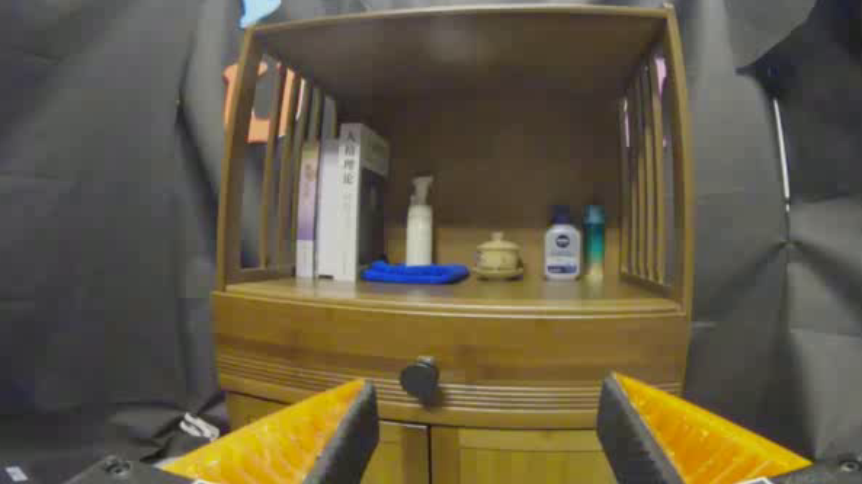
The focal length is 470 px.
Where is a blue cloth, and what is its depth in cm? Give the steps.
Location: (390, 275)
Edge pixels: (364, 271), (467, 274)
Size in pixels = sqrt((467 - 364)^2 + (274 - 271)^2) = 103 px
Real size: about 15.7 cm
Distance = focal length * real size / size in pixels = 470 * 15.7 / 103 = 71.6 cm
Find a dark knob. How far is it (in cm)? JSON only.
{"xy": [422, 372], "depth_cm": 41.7}
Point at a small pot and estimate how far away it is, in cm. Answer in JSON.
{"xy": [499, 253], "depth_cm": 74.2}
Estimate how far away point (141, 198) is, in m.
1.052
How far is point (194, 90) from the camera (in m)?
1.210
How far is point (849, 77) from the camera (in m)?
0.705
